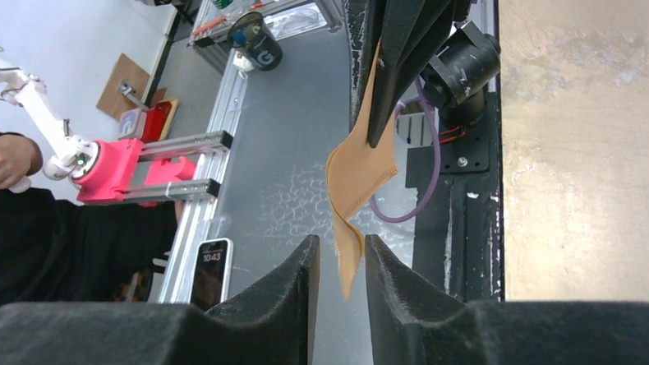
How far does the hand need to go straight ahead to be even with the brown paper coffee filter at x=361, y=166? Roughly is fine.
4 cm.
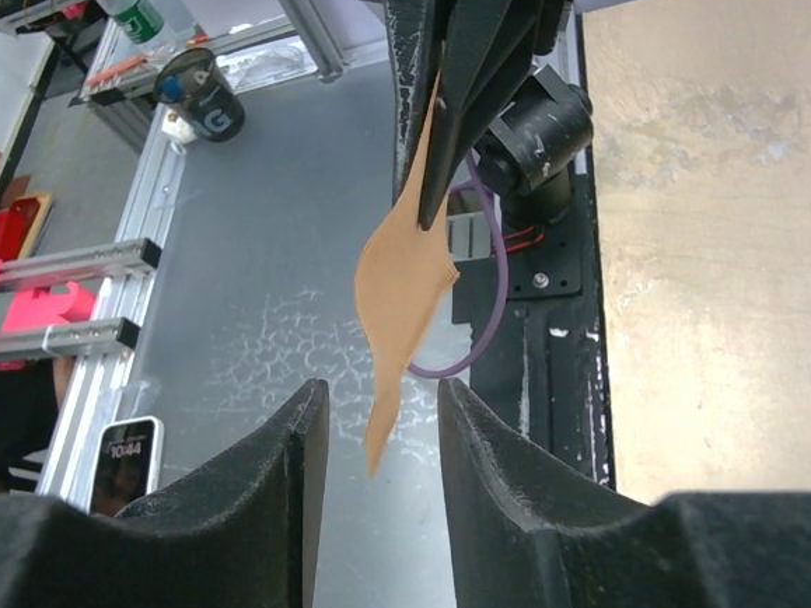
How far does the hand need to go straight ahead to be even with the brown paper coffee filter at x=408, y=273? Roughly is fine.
6 cm.
